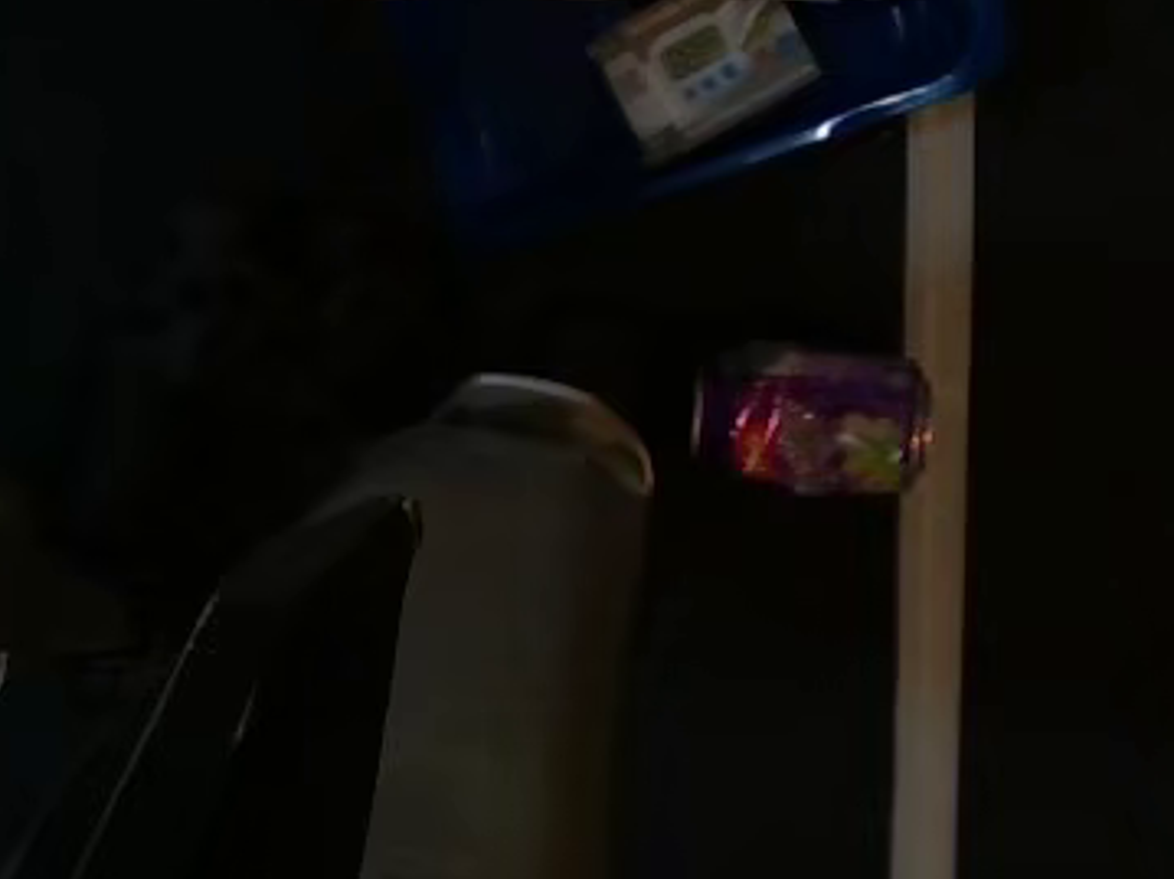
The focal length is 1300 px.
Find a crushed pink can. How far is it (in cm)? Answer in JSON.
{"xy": [815, 423], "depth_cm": 58.3}
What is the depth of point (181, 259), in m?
0.650
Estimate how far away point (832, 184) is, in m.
0.629
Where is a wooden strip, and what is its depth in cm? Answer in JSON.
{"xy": [933, 612], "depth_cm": 64.1}
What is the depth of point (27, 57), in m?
0.658
